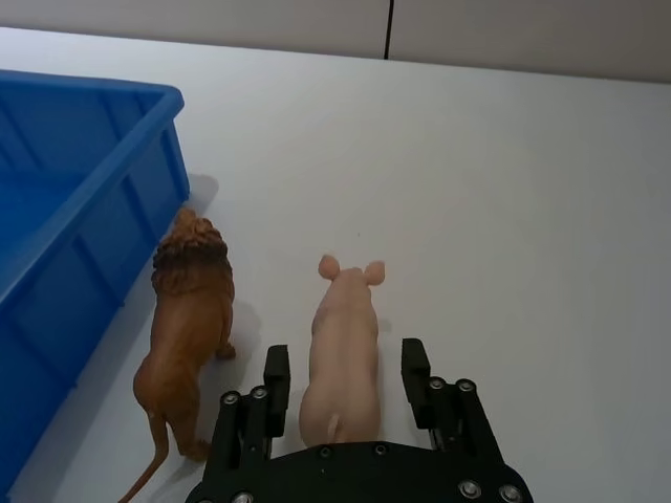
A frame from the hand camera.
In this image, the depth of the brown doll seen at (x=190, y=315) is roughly 6in.
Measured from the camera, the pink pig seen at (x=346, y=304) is 7in away.
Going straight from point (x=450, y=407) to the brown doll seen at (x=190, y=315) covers 4in.
